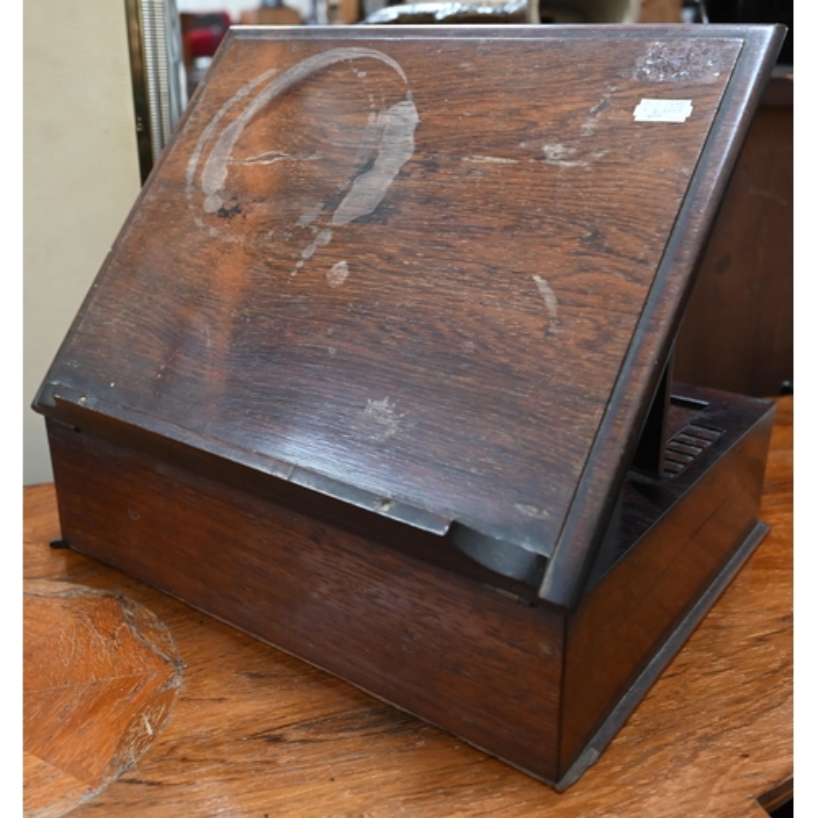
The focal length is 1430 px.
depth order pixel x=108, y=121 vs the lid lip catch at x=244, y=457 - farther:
pixel x=108, y=121
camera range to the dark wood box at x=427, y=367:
773 millimetres
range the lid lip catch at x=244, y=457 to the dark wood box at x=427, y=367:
116 millimetres
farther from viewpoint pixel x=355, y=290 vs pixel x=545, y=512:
pixel x=355, y=290
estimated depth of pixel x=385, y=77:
875 millimetres
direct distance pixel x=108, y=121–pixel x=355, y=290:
371 millimetres
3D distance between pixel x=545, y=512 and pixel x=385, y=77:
315 millimetres
